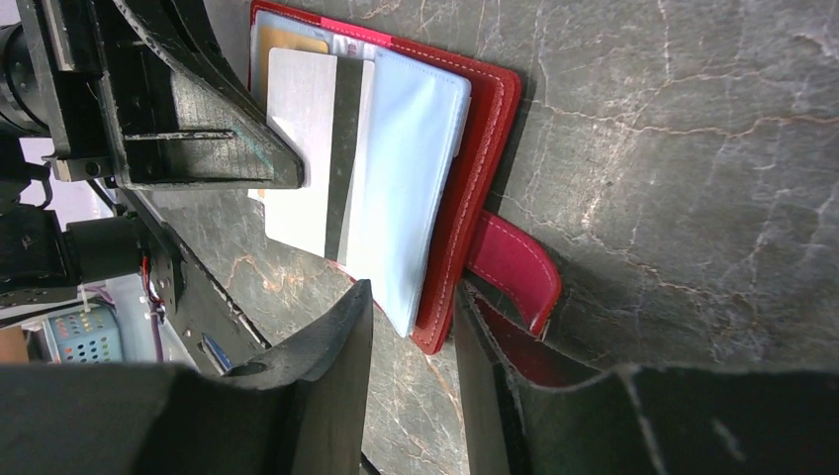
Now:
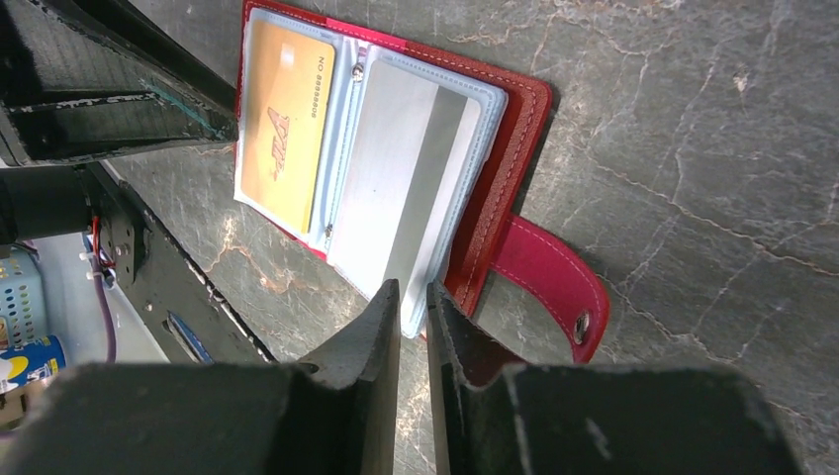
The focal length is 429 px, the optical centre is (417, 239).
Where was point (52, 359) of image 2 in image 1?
hidden
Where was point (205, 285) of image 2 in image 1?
[226, 301]
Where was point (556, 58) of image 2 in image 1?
[436, 7]
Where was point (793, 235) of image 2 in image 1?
[644, 106]
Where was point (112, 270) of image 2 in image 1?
[163, 307]
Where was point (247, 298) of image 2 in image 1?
[256, 304]
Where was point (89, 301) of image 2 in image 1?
[150, 341]
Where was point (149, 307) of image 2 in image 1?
[188, 333]
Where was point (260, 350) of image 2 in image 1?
hidden
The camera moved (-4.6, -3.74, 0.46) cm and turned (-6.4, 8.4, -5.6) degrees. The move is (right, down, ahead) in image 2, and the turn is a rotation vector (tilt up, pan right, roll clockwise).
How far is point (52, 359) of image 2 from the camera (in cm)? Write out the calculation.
In image 1: hidden, so can't triangulate
Depth ≈ 63.8 cm
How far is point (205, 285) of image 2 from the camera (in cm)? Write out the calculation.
In image 1: (226, 301)
Lens distortion: small
Without the rotation = (226, 301) rotated by (6.4, -8.4, 5.6) degrees = (143, 232)
Disparity in x = 143 - 205 = -62 px
Pixels from centre = 143 - 417 = -274 px
Depth = (focal length × move right - pixels from centre × move ahead) / disparity = (429 × (-4.6) - (-274) × 0.46) / (-62) = (-1973.4 - (-126.04)) / (-62) = -1847.36 / (-62) = 29.8 cm
